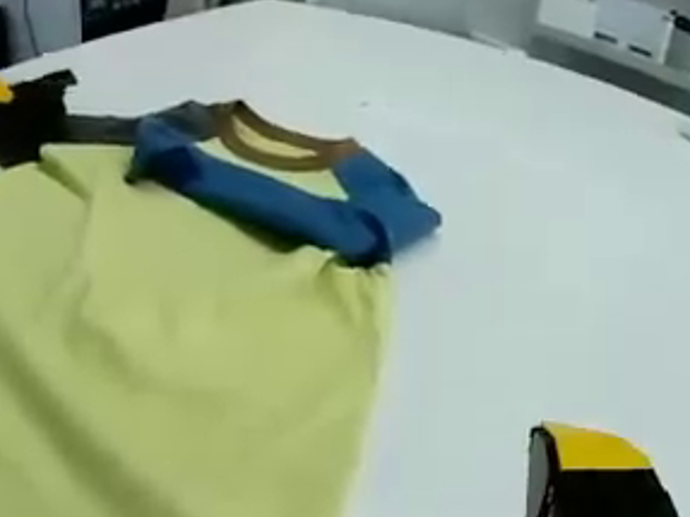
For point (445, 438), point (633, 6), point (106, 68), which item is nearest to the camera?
point (445, 438)

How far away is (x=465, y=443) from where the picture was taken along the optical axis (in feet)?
0.811

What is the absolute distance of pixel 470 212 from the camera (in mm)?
431

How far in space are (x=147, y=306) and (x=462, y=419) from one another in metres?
0.185

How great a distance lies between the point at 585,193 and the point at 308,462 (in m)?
0.425

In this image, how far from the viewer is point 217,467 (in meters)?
0.208

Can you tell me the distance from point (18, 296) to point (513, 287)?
327mm

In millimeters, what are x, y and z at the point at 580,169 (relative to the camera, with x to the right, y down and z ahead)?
(285, -94, 554)

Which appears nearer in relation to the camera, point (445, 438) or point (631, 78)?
point (445, 438)

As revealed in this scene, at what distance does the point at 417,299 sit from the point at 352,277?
0.156 ft

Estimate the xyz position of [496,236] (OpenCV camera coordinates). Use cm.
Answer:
(12.5, -1.5, 40.6)

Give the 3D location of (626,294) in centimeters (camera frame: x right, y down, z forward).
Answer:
(23.2, 3.6, 37.1)

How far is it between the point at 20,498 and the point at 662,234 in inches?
22.29

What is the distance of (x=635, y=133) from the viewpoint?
0.722 m

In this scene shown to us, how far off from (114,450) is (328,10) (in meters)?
1.118

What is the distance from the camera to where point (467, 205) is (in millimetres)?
441

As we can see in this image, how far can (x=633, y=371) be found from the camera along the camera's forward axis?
302mm

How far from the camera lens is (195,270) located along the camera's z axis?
1.011 ft

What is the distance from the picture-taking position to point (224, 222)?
35.7 cm

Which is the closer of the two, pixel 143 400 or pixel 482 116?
pixel 143 400

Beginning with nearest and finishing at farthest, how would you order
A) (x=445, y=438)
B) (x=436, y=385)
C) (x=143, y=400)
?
(x=143, y=400) < (x=445, y=438) < (x=436, y=385)

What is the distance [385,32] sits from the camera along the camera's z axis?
986 mm

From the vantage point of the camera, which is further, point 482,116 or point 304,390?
point 482,116
